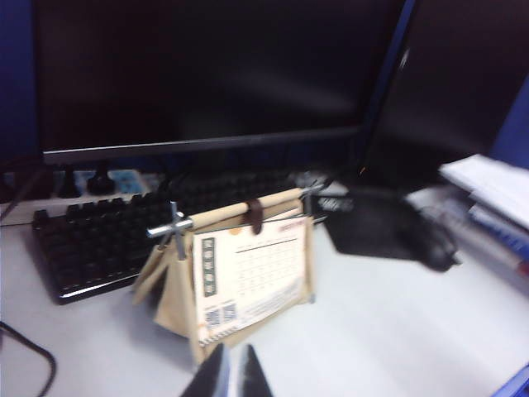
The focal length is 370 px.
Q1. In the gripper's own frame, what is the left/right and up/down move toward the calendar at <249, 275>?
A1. 0.018 metres to the left, 0.191 metres down.

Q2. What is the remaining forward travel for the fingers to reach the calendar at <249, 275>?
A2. Roughly 0.253 metres.

